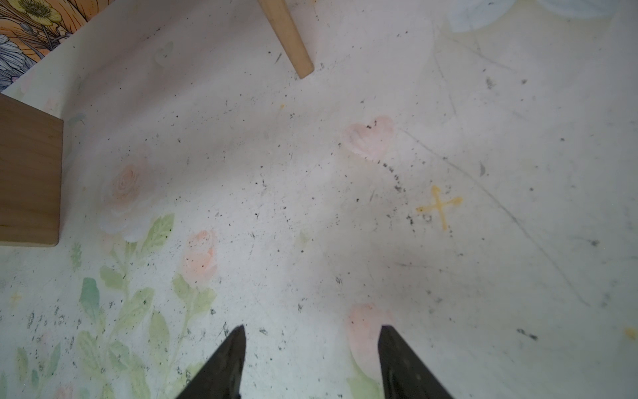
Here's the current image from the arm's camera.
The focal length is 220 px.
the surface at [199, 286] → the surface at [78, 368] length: 7.1 in.
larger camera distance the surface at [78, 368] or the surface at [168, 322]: The surface at [78, 368].
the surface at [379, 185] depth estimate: 6.2 in.
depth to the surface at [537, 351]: 4.5 in.
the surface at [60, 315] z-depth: 10.4 in.
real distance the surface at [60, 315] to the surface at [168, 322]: 7.1 in.
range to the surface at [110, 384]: 8.5 in.
